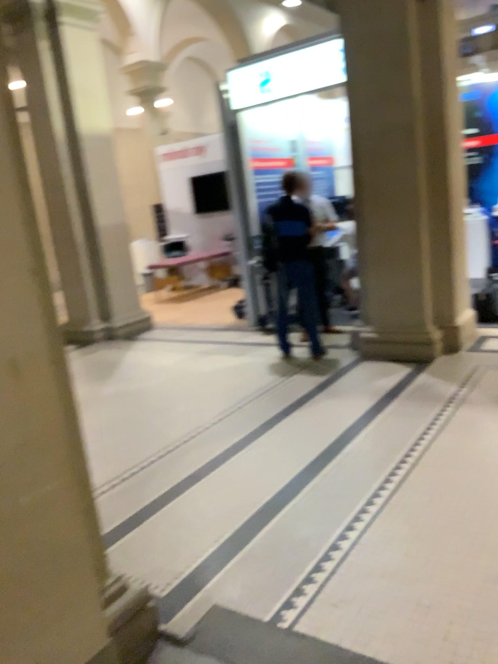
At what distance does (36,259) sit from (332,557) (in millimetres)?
1694

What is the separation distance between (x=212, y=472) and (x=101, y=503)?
2.10ft

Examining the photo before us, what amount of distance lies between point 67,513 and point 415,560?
1421 millimetres

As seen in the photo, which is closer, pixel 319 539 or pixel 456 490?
pixel 319 539

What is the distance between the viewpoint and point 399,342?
189 inches

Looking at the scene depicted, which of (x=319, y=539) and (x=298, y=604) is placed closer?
(x=298, y=604)

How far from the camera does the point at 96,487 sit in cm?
321

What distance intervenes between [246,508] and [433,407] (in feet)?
5.46

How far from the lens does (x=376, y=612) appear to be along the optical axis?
2021 millimetres

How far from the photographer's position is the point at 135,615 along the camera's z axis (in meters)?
1.95

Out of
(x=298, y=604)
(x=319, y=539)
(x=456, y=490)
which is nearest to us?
(x=298, y=604)

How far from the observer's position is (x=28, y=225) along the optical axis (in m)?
1.50

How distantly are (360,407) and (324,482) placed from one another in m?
1.12

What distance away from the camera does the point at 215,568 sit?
238cm

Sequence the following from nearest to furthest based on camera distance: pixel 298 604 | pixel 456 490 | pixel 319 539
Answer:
pixel 298 604
pixel 319 539
pixel 456 490

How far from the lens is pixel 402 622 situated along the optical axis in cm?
196

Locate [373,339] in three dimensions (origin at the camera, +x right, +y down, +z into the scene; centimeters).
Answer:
(111, 13, 495)

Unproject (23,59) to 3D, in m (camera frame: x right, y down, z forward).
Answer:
(-0.67, -0.79, 1.68)

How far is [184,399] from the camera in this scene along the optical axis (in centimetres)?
463

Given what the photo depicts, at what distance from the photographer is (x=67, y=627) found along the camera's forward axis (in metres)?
1.64

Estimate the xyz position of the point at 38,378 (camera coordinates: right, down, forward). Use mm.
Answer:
(-574, 148, 1543)

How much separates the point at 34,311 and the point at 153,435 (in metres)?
2.53
